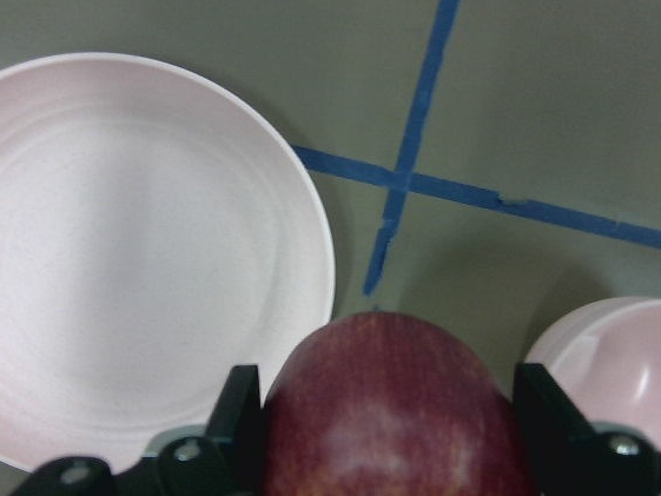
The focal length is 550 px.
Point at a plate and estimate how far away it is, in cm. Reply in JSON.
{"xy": [146, 252], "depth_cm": 26.8}
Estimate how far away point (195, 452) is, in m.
0.105
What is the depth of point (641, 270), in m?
0.316
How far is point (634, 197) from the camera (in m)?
0.305
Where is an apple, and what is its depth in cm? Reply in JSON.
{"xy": [392, 441], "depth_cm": 12.1}
